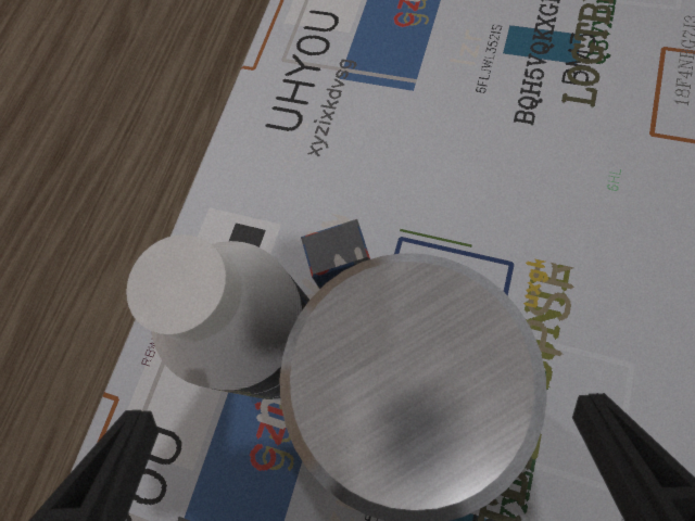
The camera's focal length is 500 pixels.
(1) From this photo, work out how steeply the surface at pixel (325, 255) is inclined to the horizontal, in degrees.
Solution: 0
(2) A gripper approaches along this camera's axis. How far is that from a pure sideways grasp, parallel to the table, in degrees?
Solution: 70
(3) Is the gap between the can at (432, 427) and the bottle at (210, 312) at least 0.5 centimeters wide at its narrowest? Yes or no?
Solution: Yes.
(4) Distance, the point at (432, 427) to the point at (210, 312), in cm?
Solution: 6.8
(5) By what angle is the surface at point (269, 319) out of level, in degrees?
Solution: 60
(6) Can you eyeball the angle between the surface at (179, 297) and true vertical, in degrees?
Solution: 90
